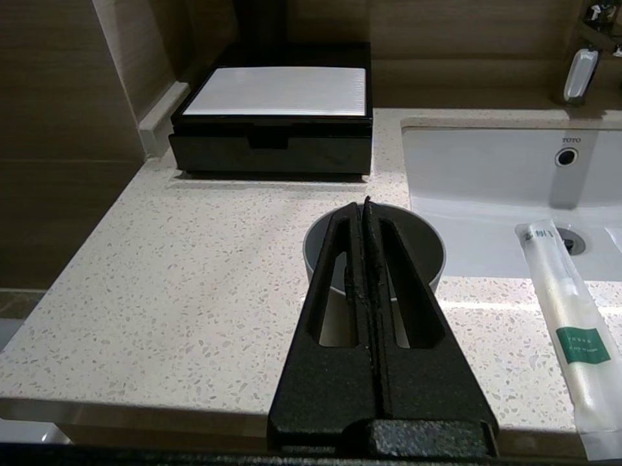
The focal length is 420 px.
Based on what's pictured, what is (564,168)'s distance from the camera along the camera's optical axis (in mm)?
594

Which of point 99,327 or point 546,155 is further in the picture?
point 546,155

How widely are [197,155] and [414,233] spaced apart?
300 millimetres

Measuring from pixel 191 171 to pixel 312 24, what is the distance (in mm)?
307

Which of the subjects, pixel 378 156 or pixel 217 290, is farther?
pixel 378 156

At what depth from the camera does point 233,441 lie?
0.990 ft

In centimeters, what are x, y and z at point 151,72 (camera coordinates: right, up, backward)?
(-19.5, 19.8, -52.7)

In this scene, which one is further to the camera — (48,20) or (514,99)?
(514,99)

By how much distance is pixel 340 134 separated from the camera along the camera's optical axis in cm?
43.1

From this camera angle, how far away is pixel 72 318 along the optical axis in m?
0.341

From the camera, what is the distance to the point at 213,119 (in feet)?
1.455

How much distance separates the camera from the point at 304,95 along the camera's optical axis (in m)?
0.480

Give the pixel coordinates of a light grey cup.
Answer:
[419, 245]

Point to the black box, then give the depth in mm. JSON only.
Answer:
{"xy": [278, 121], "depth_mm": 435}

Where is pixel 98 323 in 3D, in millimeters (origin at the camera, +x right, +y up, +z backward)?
(-167, -71, -335)

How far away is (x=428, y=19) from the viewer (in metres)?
0.599

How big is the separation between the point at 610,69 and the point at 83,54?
69.7cm

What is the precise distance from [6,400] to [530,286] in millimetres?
399

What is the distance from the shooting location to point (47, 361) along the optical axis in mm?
312
